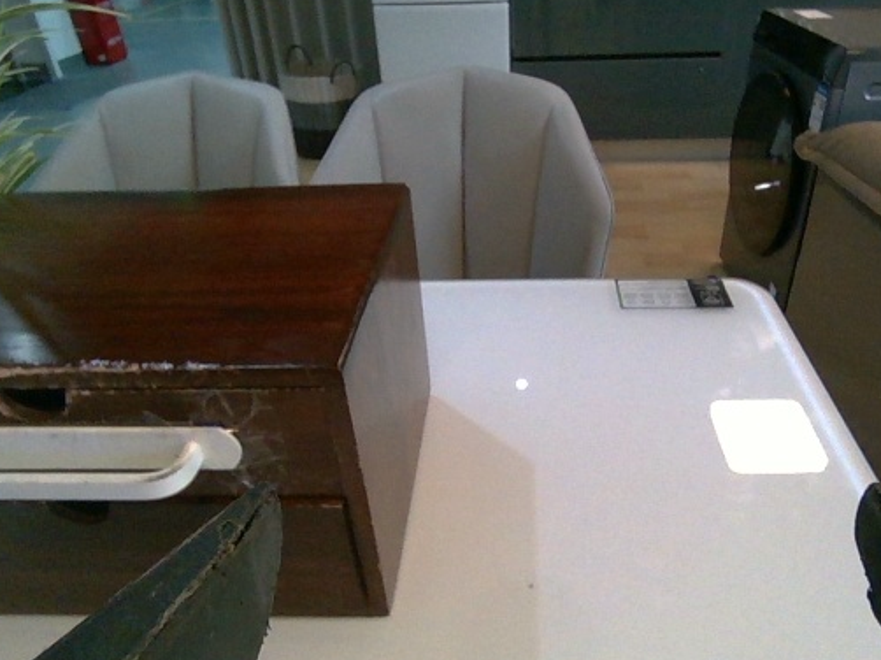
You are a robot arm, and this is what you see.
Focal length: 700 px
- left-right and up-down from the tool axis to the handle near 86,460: left 9.3 inches, down 6.7 inches
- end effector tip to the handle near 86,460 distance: 14.3 inches
